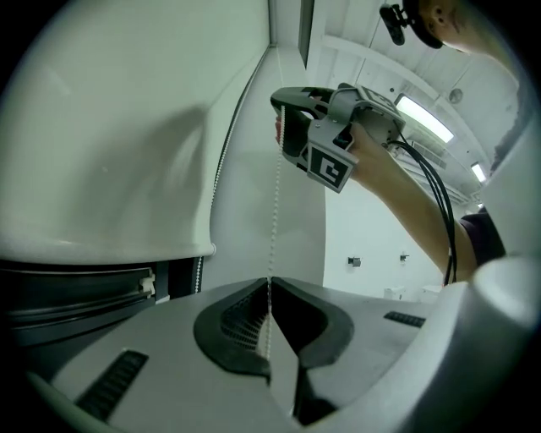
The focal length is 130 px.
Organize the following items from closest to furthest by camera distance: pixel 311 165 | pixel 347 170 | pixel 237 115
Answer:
1. pixel 347 170
2. pixel 311 165
3. pixel 237 115

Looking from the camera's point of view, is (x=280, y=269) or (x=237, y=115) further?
(x=237, y=115)

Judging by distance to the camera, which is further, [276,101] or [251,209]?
[251,209]

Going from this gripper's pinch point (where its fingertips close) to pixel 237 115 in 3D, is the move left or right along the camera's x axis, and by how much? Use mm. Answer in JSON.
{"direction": "left", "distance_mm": 106}

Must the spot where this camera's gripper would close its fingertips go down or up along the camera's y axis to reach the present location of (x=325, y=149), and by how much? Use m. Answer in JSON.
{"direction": "up", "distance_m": 0.117}

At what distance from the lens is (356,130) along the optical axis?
11.4 cm

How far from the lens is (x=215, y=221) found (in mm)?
246

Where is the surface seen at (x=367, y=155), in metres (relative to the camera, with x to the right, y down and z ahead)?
(0.112, -0.071, 0.120)

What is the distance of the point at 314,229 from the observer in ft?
0.766

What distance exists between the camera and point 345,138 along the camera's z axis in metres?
0.112

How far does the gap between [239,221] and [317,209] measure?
15.4cm

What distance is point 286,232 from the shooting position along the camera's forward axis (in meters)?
0.237

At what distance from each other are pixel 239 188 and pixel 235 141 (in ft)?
0.429

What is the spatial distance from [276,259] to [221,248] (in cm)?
10.9

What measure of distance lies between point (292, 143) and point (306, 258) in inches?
7.63

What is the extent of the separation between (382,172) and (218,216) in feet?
0.907

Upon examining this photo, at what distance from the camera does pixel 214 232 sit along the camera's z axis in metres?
0.243

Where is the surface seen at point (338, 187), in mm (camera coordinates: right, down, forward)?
(78, -34, 137)

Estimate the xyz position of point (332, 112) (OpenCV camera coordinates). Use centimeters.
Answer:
(6.5, -11.1, 10.6)

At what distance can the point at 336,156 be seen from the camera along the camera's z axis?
10.5 cm

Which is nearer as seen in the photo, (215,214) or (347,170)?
(347,170)

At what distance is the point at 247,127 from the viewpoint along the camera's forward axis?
0.293 meters

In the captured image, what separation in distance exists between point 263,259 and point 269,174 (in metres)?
0.173

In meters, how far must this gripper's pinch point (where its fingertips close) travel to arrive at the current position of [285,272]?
0.125

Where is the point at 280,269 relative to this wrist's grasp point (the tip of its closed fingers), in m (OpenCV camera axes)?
(0.009, 0.045, 0.115)

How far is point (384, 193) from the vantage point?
5.14 inches

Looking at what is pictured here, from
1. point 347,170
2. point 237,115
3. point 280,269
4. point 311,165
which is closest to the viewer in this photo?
point 347,170
